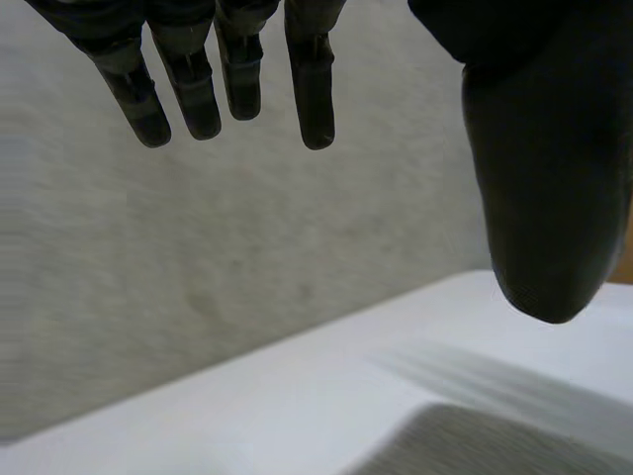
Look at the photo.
I wonder if the surface at 356,40 is further away from the camera than the surface at 186,185. (yes/no) Yes.
So which is further, the surface at 177,301 or the surface at 367,391? The surface at 177,301.
distance from the surface at 367,391 to the surface at 177,301? 0.308 m.
